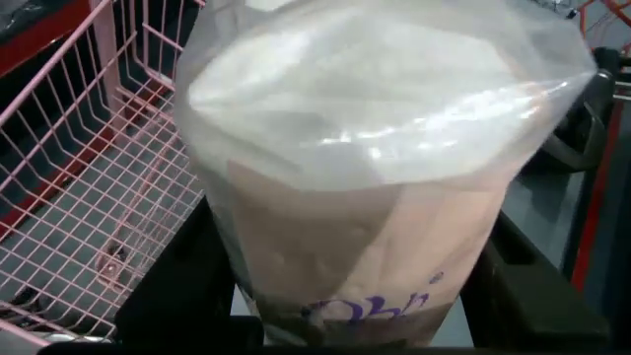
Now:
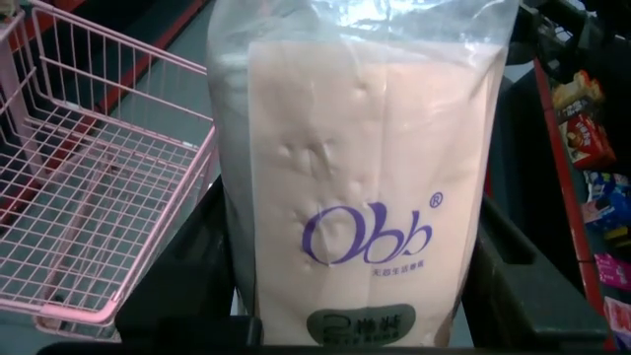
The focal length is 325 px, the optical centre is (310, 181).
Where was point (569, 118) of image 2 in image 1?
out of view
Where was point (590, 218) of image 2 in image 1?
out of view
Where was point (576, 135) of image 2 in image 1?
out of view
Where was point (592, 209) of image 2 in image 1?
out of view
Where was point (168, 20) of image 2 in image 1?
out of view
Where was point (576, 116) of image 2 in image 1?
out of view
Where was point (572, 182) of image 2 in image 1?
out of view
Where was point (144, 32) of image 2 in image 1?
out of view
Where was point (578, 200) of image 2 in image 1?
out of view
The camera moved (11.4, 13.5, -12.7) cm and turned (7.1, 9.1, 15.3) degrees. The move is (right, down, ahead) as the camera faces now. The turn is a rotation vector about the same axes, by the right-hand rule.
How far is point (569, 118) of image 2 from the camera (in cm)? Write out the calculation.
Match in image 1: out of view, so can't triangulate
Depth by eye ~ 112.7 cm
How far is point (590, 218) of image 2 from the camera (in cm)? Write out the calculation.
Match in image 1: out of view, so can't triangulate
Depth by eye ~ 97.7 cm
